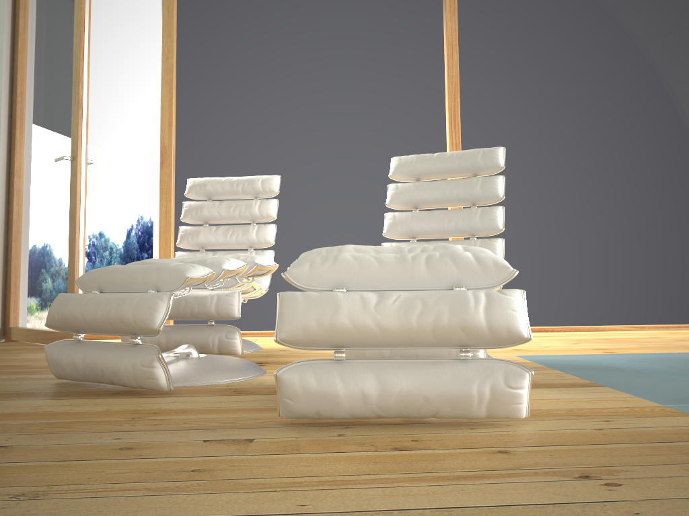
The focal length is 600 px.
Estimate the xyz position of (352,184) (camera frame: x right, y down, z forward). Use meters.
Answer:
(0.05, -0.37, 3.91)

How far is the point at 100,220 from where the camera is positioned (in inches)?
1016

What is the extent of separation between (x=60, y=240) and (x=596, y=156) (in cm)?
338

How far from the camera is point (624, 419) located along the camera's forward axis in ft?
4.47

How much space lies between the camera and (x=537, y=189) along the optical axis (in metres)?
3.99

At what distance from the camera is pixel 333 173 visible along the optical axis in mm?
3911

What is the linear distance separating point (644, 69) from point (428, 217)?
7.83ft

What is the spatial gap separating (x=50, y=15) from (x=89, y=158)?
77.2 ft

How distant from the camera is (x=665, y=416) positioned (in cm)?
139

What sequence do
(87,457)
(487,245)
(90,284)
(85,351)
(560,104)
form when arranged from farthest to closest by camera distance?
(560,104), (487,245), (90,284), (85,351), (87,457)

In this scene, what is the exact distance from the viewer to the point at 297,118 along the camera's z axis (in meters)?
3.93

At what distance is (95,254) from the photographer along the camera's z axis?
83.2 ft

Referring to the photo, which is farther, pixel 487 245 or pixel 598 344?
pixel 598 344

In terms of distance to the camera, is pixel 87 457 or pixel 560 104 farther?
pixel 560 104

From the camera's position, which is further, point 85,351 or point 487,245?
point 487,245

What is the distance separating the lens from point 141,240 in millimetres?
29068

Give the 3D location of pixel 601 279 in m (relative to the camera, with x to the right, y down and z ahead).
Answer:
(1.71, 0.26, 3.96)

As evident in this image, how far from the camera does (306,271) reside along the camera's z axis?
144cm

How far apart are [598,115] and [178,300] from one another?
10.0ft

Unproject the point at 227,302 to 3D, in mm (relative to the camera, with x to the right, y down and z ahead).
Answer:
(-509, 270, 2601)

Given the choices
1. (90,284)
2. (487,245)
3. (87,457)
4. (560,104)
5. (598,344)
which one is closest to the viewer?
(87,457)

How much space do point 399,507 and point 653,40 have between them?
425 cm

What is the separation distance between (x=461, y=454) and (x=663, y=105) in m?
3.81
